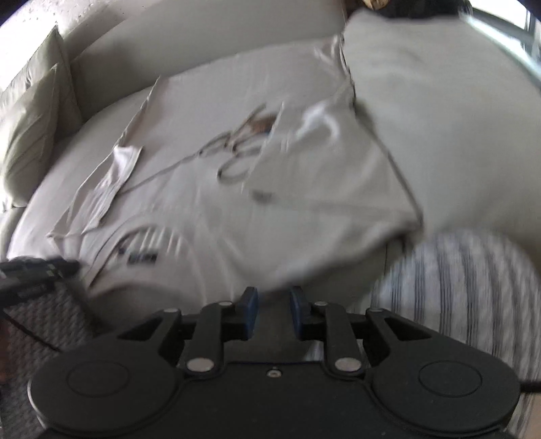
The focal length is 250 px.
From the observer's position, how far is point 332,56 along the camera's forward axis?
38.6 centimetres

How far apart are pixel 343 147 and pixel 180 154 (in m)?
0.196

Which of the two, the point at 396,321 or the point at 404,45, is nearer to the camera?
the point at 396,321

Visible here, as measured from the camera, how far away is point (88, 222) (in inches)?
10.07

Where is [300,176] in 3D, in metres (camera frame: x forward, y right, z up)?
(0.215, 0.020, 0.051)

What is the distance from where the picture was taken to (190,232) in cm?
20.4

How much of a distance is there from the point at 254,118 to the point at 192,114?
13.1 cm

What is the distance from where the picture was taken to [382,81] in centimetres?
26.0

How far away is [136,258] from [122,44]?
73.8cm

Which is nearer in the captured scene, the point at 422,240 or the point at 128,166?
the point at 422,240

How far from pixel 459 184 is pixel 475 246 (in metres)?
0.065

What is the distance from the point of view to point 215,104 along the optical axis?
35.7 centimetres

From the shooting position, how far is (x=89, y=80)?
561 millimetres

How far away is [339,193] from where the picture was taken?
19.8cm

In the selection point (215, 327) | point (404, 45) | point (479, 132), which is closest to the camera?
point (215, 327)

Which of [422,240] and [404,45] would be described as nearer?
[422,240]

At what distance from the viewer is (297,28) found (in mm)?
432

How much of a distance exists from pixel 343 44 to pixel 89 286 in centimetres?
58.4

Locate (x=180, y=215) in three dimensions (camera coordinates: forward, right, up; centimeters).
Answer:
(21.8, -8.8, 1.8)

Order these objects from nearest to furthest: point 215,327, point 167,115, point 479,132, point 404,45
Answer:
point 215,327, point 479,132, point 404,45, point 167,115

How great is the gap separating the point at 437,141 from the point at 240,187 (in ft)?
0.616

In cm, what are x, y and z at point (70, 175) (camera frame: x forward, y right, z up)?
(39.0, -43.9, 12.7)

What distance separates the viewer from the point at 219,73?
0.431 meters
